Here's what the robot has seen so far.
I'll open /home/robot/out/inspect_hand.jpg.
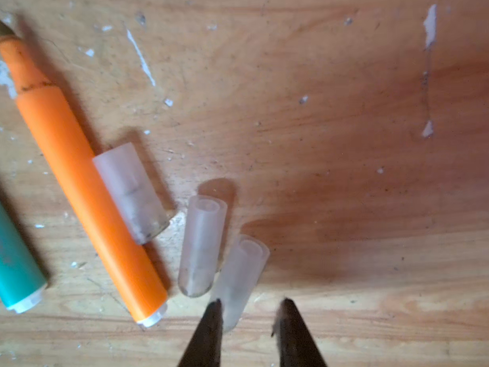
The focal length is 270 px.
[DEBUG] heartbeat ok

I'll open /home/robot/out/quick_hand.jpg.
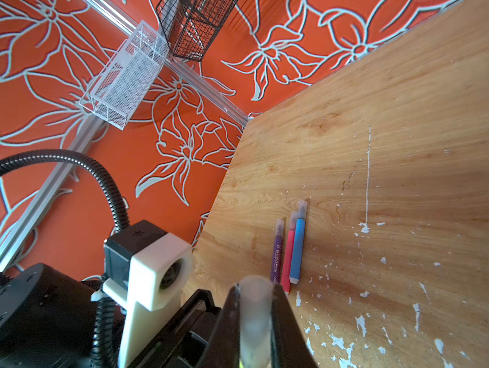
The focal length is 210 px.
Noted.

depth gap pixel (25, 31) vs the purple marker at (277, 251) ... 191 mm
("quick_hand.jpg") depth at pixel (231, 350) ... 62 mm
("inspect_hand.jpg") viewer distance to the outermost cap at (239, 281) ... 113 mm
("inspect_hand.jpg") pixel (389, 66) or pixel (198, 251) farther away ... pixel (198, 251)
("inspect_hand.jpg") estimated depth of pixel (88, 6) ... 96 mm
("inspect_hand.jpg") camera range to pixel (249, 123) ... 103 mm
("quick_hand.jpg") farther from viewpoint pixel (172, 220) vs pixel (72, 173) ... pixel (172, 220)
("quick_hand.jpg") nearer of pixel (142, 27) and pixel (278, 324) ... pixel (278, 324)
